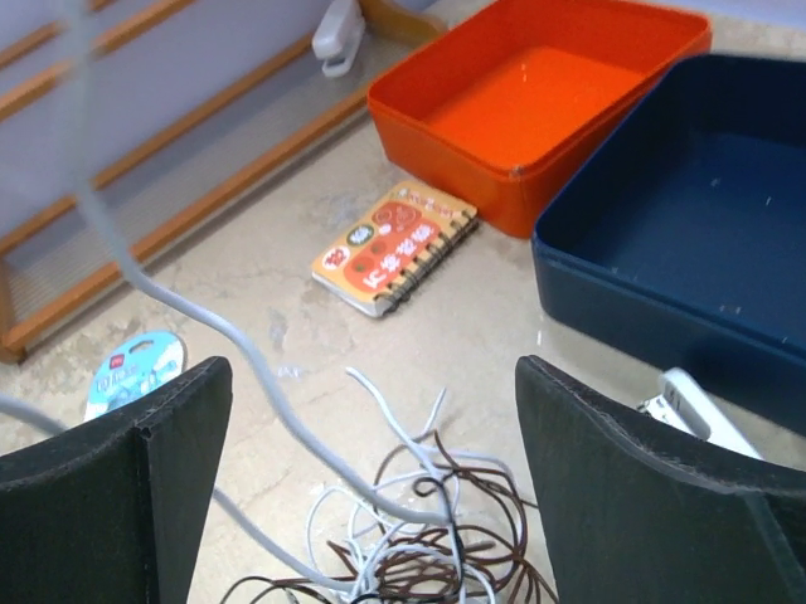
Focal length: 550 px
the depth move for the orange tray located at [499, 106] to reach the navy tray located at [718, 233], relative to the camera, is closer
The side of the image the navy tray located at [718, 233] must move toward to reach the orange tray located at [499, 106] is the left.
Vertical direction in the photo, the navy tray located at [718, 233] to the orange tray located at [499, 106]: up.
